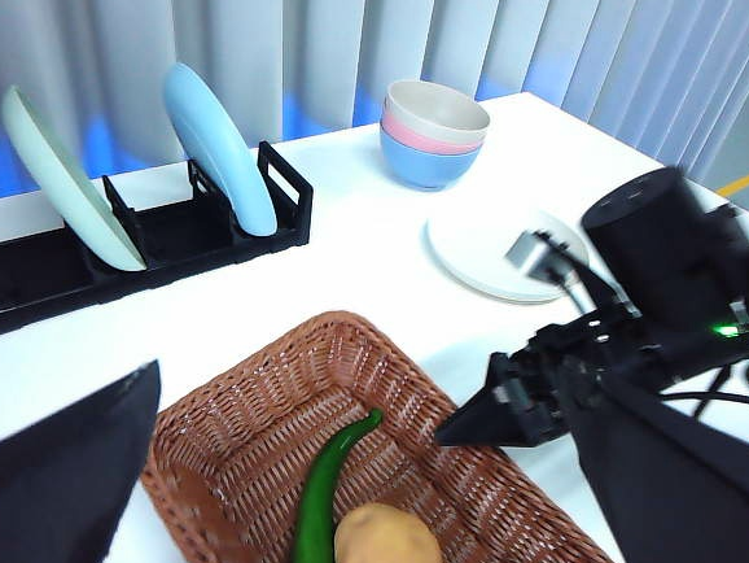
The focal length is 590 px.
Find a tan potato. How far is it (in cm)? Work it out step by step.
Location: (380, 537)
Edges: (334, 537), (434, 537)
Size in pixels = 434 - 334 = 100 px
True size: about 6.6 cm
Distance from the camera = focal length * true size / size in pixels = 590 * 6.6 / 100 = 38.9 cm
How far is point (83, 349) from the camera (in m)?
0.548
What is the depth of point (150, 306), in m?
0.601
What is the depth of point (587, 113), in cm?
132.1
